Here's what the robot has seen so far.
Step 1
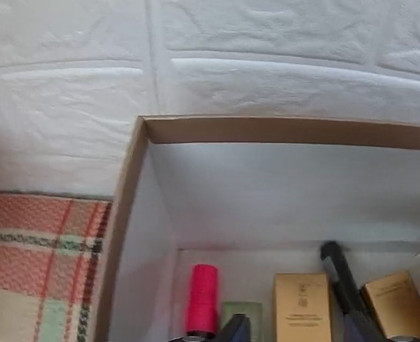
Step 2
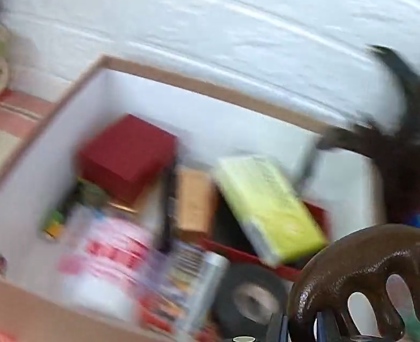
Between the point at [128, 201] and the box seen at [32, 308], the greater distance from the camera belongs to the point at [128, 201].
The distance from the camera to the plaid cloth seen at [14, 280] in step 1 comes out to 25.1 cm.
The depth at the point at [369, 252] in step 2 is 15.2 cm.
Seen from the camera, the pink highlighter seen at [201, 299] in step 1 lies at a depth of 21.8 cm.
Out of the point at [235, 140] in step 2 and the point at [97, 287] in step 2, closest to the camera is the point at [97, 287] in step 2.
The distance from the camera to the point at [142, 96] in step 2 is 42.9 cm.
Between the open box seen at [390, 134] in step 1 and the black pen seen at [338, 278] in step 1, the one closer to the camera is the open box.
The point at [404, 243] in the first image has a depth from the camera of 23.2 cm.
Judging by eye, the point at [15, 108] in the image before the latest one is 23.0 cm from the camera.
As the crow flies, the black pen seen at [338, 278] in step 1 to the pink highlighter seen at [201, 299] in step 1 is 8.2 cm.
